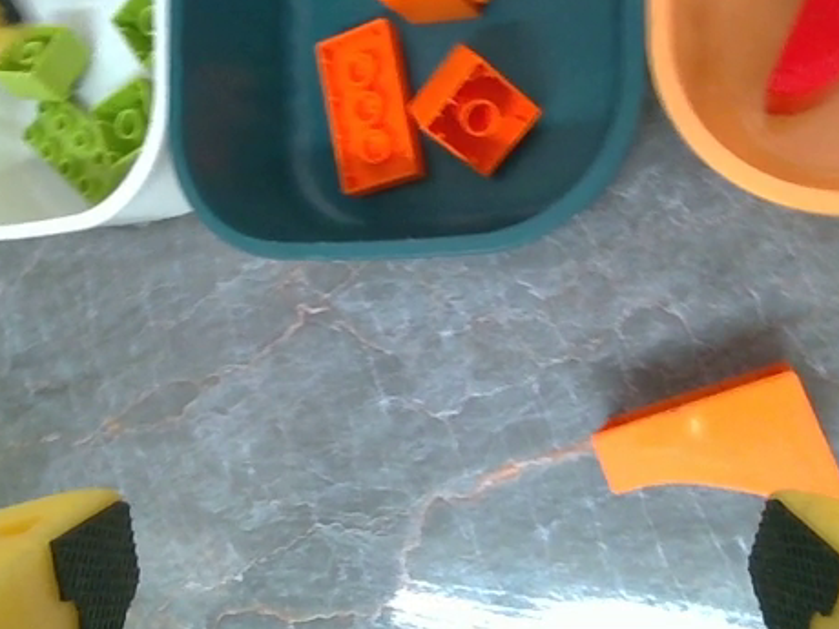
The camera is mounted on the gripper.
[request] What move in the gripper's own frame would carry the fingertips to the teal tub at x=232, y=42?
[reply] Move 82 mm left, 25 mm up and 218 mm forward.
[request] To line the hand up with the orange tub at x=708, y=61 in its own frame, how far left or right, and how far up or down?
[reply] Go 89 mm right and 27 mm up.
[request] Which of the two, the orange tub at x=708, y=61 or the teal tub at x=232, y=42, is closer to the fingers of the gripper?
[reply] It's the orange tub that's closer.
